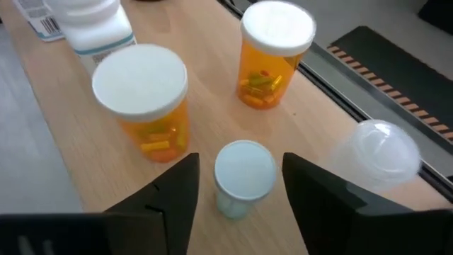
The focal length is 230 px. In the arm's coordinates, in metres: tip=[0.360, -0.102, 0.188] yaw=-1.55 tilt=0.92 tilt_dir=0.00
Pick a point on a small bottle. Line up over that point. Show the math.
Small bottle: pixel (92, 20)
Spot straight below the gripper: (248, 166)
Offset right in the picture ≈ -0.086 m
Offset up in the picture ≈ 0.078 m
Picture right, in the arm's axes = (cos(yaw), sin(yaw)) = (cos(-1.55), sin(-1.55)) = (0.021, -1.000)
Picture up, in the arm's axes = (-sin(yaw), cos(yaw)) = (1.000, 0.021)
Move = offset right × picture right + offset up × picture up = -0.086 × (0.021, -1.000) + 0.078 × (1.000, 0.021) = (0.076, 0.088) m
Goal = tip + move = (0.360, -0.102) + (0.076, 0.088) = (0.436, -0.014) m
Length of the move = √(0.076² + 0.088²) = 0.116 m
Already lined up (within 0.02 m)? 0.116 ≥ 0.02, so no
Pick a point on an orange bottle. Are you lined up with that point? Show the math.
Orange bottle: pixel (140, 85)
Spot straight below the gripper: (248, 166)
Offset right in the picture ≈ -0.050 m
Offset up in the picture ≈ 0.032 m
Picture right, in the arm's axes = (cos(yaw), sin(yaw)) = (cos(-1.55), sin(-1.55)) = (0.021, -1.000)
Picture up, in the arm's axes = (-sin(yaw), cos(yaw)) = (1.000, 0.021)
Move = offset right × picture right + offset up × picture up = -0.050 × (0.021, -1.000) + 0.032 × (1.000, 0.021) = (0.031, 0.051) m
Goal = tip + move = (0.360, -0.102) + (0.031, 0.051) = (0.391, -0.051) m
Length of the move = √(0.031² + 0.051²) = 0.060 m
Lined up (within 0.02 m)? 0.060 ≥ 0.02, so no
